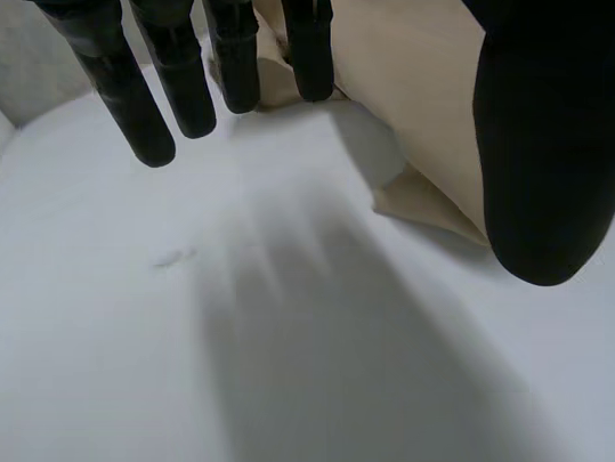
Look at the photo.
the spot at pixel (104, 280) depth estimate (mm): 273
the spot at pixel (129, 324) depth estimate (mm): 232
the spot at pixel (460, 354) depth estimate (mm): 166
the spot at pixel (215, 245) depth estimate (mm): 259
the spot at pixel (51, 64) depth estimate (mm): 696
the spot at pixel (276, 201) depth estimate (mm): 279
